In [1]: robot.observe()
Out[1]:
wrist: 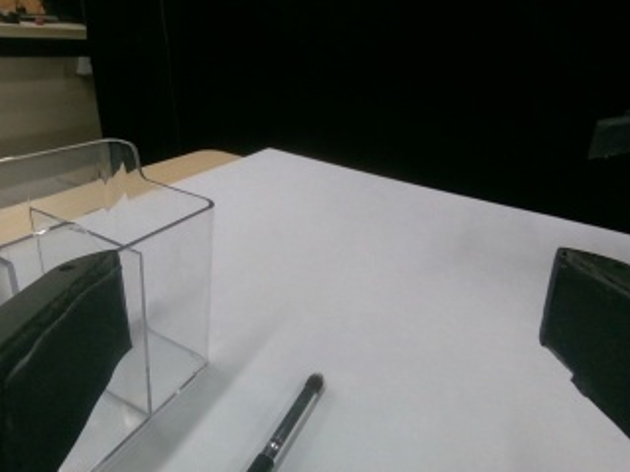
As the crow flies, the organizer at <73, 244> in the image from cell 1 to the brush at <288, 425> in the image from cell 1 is 4.6 inches.
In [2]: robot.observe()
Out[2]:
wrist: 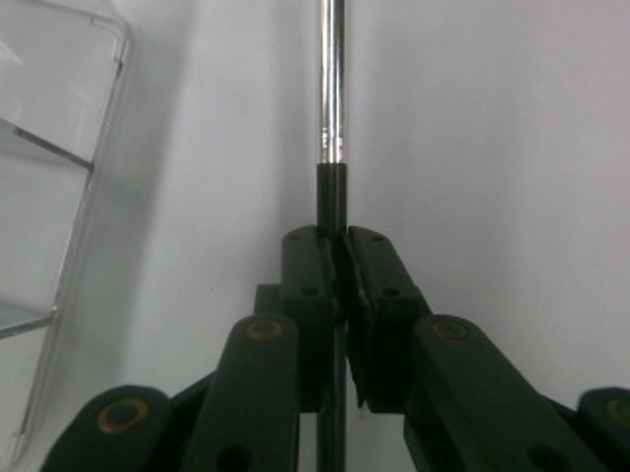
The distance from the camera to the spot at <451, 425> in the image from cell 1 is 7.8 inches.
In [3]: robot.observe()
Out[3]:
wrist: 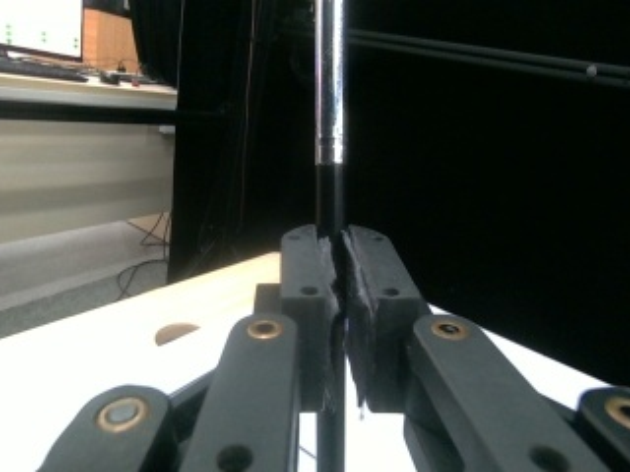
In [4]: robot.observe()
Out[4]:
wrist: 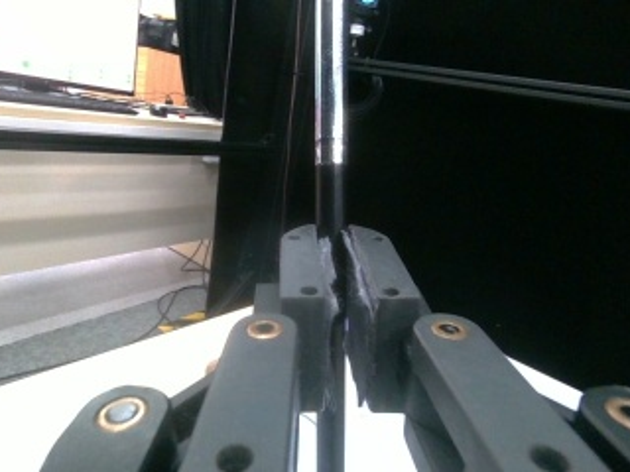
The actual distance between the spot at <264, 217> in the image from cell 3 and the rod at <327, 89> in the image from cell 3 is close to 54.6 inches.
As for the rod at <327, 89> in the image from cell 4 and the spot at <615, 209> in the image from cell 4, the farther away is the spot at <615, 209> in the image from cell 4.
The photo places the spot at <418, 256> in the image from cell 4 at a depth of 49.1 inches.
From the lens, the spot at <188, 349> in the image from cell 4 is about 16.0 inches away.
